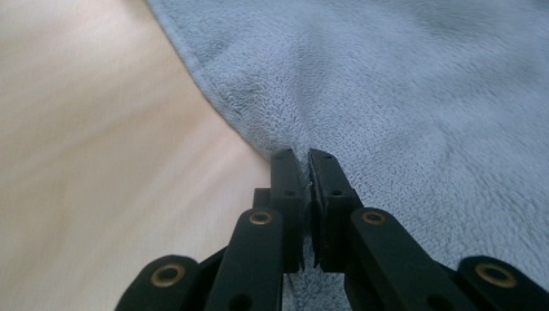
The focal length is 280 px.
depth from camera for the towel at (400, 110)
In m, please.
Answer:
0.131
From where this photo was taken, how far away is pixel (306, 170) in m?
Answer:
0.102
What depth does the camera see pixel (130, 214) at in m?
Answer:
0.107
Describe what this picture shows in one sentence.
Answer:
A black robot gripper with its fingers close together is at the edge of a soft blue-grey cloth lying on a light wooden surface.
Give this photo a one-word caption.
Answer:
Towel
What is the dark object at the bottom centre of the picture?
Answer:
It is a black two-fingered gripper.
